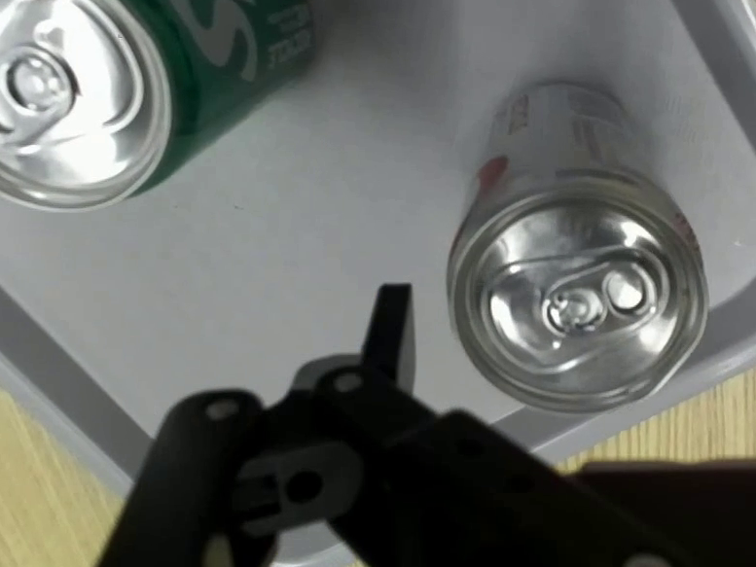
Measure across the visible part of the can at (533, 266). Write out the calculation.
True size ≈ 5.3 cm
Opposite edges: (449, 306), (674, 201)
Size in the image = √((674 − 449)² + (306 − 201)²) = 248 px
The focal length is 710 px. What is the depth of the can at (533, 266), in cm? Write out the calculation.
Depth = focal length × true size / size in the image = 710 × 5.3 / 248 = 15.2 cm
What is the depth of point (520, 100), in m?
0.227
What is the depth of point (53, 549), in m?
0.335
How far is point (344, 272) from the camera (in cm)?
26.9
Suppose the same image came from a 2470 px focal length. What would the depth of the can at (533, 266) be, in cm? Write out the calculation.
Depth = focal length × true size / size in the image = 2470 × 5.3 / 248 = 52.8 cm
